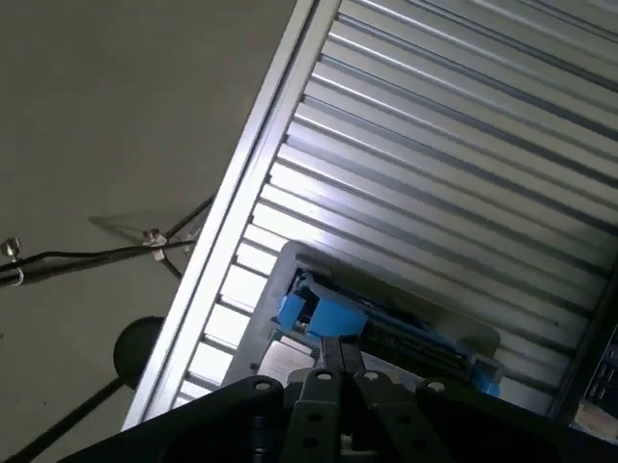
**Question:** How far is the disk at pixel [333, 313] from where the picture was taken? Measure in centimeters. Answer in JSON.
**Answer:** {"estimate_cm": 19.0}

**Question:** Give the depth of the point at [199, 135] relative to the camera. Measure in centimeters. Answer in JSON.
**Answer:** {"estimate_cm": 116.8}

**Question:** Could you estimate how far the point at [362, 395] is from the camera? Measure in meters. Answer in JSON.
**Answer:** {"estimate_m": 0.098}

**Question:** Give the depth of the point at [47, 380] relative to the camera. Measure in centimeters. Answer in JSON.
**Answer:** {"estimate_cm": 121.4}

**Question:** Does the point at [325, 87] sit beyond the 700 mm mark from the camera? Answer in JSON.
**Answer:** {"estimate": false}

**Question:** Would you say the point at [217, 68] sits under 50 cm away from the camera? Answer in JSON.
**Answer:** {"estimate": false}

